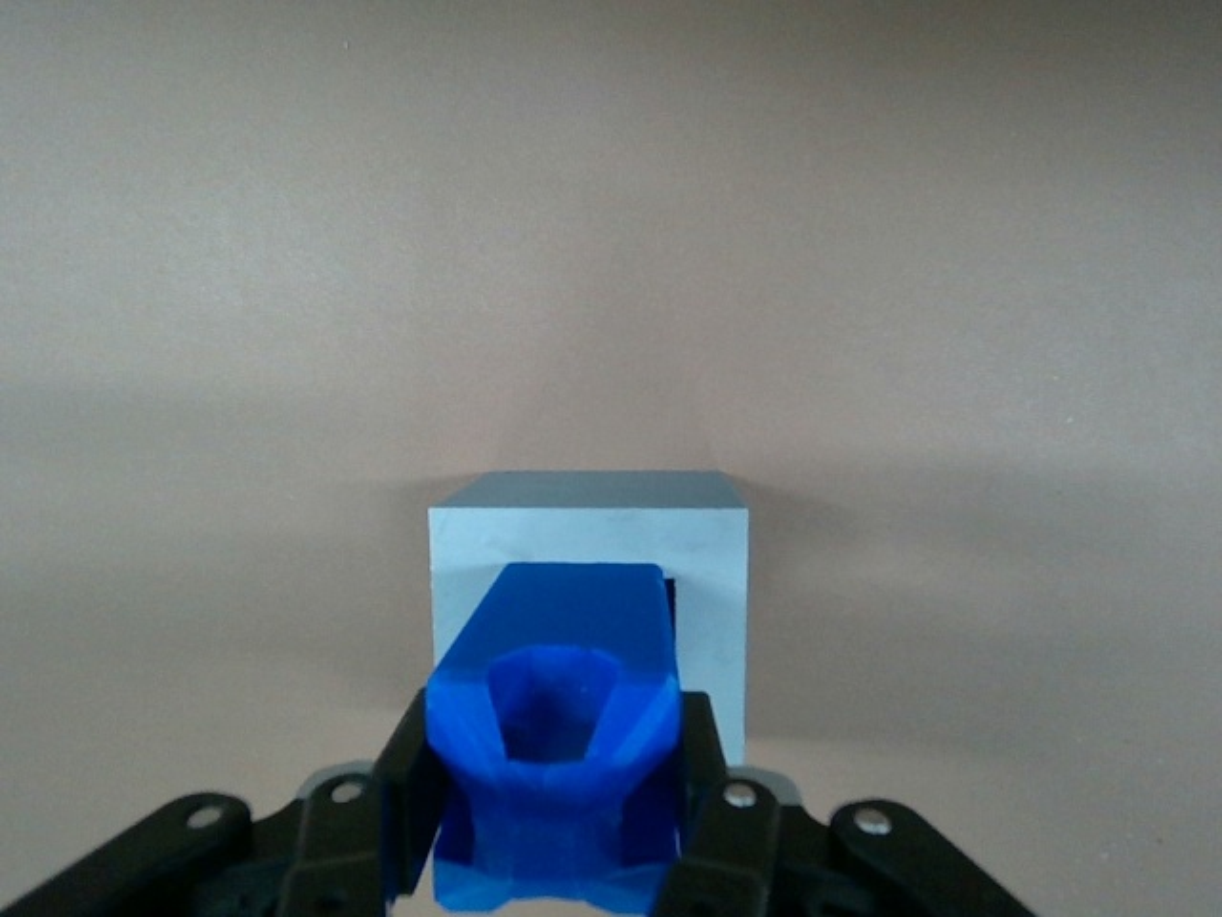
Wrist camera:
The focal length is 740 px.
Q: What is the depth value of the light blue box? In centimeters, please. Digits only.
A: 20.6
